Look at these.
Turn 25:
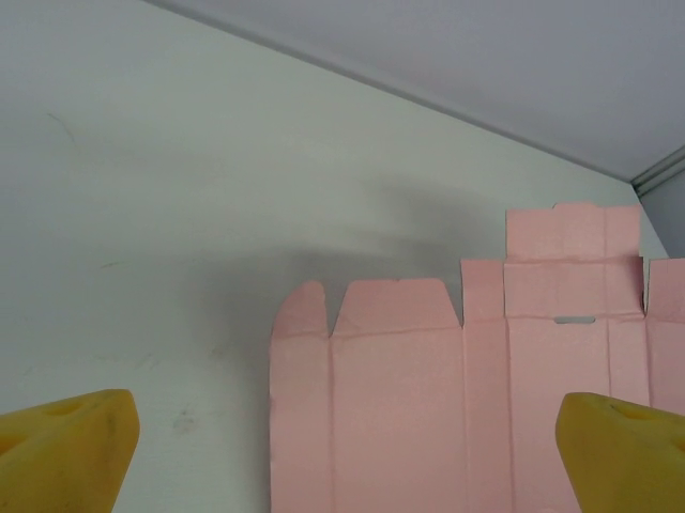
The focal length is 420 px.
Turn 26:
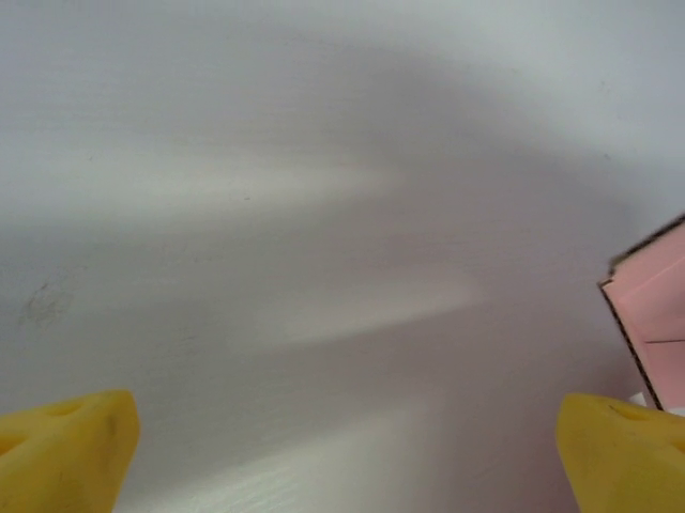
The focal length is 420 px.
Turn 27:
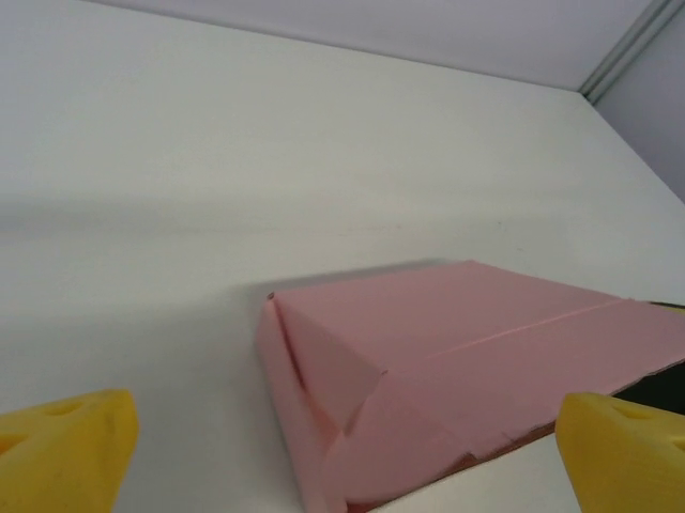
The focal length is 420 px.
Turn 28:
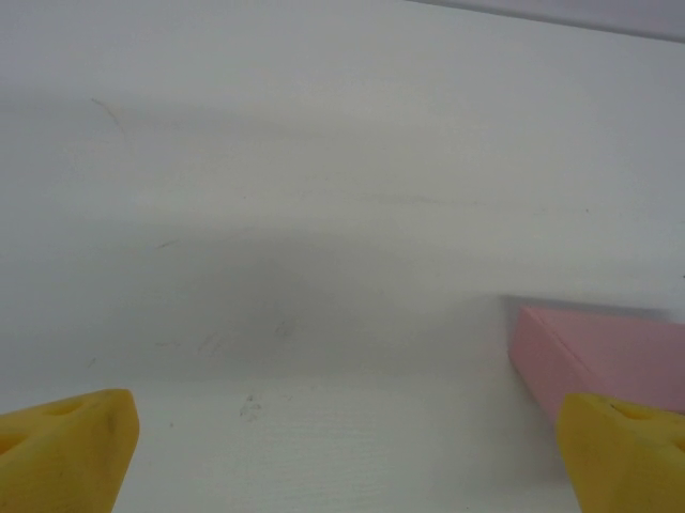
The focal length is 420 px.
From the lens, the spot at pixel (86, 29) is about 36.3cm away.
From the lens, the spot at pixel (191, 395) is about 24.7cm away.
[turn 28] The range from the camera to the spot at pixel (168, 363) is 25.3cm.
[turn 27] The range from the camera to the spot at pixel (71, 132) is 28.6cm.
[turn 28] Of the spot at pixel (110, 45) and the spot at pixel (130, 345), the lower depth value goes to the spot at pixel (130, 345).
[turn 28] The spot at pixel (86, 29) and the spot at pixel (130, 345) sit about 29.1cm from each other.
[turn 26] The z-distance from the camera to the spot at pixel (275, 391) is 14.6cm.
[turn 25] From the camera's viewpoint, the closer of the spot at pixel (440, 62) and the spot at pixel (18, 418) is the spot at pixel (18, 418).
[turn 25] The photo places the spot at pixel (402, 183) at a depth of 49.1cm.
